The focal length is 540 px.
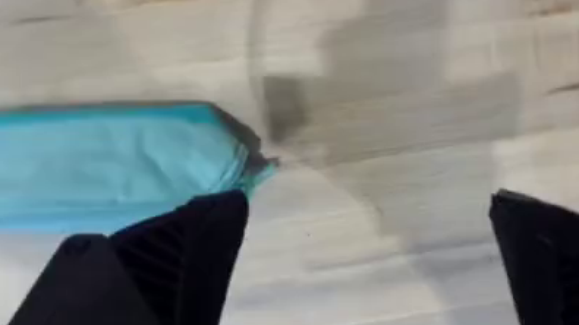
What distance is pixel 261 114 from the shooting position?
416 millimetres

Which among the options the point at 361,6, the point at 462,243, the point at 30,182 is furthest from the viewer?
the point at 462,243

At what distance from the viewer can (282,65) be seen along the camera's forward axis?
40.6 cm

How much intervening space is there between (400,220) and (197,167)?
0.17 metres

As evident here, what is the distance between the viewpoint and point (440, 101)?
0.41m

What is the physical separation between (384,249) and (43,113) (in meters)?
0.27

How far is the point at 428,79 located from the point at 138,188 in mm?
221

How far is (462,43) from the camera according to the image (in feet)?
1.30

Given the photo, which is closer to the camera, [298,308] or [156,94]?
[156,94]

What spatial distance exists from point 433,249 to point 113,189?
24.9 cm

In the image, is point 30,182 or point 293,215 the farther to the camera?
point 293,215

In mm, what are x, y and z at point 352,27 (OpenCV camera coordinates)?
(47, -101, 397)

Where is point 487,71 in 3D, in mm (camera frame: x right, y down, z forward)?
(153, -71, 399)

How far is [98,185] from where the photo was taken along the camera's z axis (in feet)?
1.15

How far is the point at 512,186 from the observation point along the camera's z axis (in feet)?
1.38

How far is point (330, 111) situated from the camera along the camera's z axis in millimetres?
413

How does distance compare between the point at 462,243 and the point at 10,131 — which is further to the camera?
the point at 462,243

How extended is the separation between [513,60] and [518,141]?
0.07 m

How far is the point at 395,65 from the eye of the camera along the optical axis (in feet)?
1.32

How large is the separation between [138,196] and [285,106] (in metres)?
0.13

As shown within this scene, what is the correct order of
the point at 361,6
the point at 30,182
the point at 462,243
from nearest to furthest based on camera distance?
the point at 30,182
the point at 361,6
the point at 462,243

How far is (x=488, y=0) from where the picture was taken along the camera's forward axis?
0.39 metres

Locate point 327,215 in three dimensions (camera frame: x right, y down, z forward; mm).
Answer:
(31, 43, 433)
